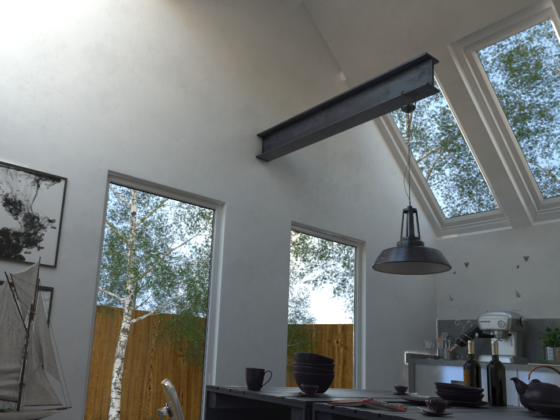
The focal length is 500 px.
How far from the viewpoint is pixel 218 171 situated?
396cm

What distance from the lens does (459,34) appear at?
176 inches

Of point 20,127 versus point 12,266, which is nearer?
point 12,266

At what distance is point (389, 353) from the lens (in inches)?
194

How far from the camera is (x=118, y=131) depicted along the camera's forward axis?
135 inches

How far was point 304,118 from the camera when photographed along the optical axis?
13.1 feet

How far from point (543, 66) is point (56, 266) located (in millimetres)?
4077

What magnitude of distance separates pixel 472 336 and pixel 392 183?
1689 millimetres

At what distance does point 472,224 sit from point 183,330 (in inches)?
136

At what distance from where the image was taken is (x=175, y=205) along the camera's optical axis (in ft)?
12.3

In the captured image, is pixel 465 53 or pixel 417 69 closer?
pixel 417 69

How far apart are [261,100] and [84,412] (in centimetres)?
285

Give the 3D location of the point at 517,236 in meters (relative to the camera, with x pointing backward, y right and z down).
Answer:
(-5.16, 2.27, 0.27)

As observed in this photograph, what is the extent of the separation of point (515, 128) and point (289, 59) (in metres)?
2.11

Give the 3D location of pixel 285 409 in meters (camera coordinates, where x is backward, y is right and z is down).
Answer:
(-3.00, 0.02, 1.21)

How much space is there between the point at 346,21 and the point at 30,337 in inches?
156

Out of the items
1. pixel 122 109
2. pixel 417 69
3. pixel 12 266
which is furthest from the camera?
pixel 122 109

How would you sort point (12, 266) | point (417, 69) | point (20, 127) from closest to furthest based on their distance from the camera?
point (12, 266), point (20, 127), point (417, 69)

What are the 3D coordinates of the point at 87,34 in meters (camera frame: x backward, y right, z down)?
(-3.43, -1.30, -1.19)

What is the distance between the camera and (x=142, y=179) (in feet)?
11.4

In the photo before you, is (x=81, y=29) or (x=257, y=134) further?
(x=257, y=134)

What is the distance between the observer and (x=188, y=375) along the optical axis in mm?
3522

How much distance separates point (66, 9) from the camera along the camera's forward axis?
3357mm
